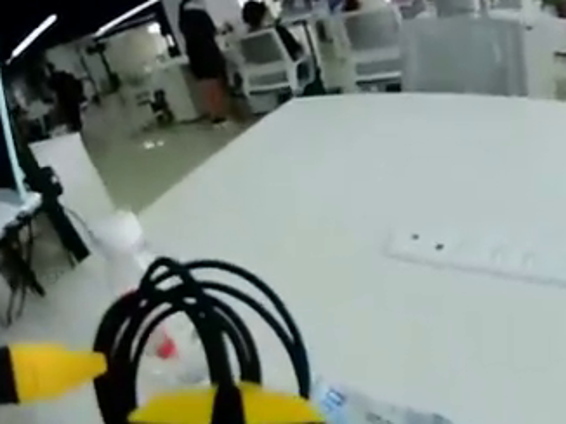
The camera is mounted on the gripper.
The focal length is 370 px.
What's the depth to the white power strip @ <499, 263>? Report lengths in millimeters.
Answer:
Roughly 343 millimeters.
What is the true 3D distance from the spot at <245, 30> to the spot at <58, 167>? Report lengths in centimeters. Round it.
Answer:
176 centimeters
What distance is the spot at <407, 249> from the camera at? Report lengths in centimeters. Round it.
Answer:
The spot at <407, 249> sits about 40 centimeters away.
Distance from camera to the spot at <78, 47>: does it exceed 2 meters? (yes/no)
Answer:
yes
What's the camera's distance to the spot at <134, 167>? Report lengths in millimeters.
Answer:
Roughly 3330 millimeters.
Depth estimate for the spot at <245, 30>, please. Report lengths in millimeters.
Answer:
Roughly 2581 millimeters from the viewpoint.
